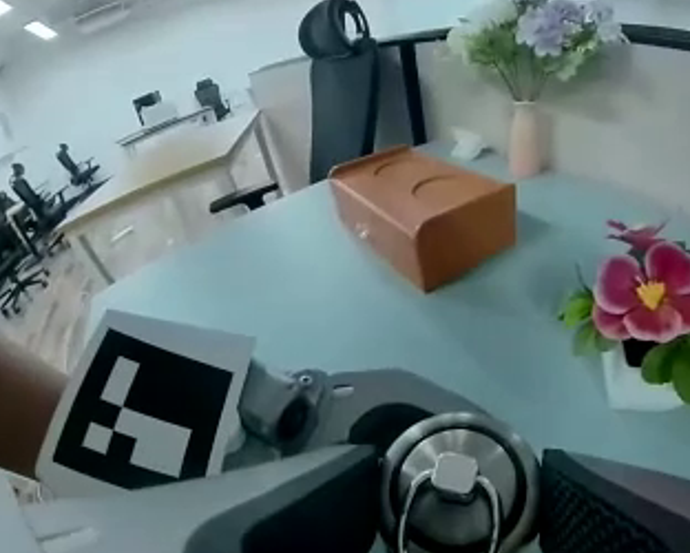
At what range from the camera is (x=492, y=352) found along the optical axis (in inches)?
10.52

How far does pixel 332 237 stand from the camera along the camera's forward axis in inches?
19.77

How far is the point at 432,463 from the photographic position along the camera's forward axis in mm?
88

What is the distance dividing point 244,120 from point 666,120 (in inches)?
77.91

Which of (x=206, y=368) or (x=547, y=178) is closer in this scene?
(x=206, y=368)

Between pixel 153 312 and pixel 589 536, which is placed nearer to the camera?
pixel 589 536

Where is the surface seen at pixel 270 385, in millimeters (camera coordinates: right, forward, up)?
(-32, 142, -45)

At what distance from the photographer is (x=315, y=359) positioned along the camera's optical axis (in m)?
0.323

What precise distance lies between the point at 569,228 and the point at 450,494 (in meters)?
0.424

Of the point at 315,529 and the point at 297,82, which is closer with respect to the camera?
the point at 315,529

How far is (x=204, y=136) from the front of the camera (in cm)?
180.2

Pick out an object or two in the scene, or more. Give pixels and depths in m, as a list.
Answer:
- orange box (423, 215): 0.330 m
- flower vase (527, 69): 0.417 m

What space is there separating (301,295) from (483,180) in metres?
0.257

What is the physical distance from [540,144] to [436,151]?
10.25 inches

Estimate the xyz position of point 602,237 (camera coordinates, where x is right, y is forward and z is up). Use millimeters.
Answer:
(328, 343, 56)

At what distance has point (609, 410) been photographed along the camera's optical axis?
0.186 meters

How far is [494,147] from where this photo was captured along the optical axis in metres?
0.628

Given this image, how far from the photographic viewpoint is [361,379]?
0.172 m
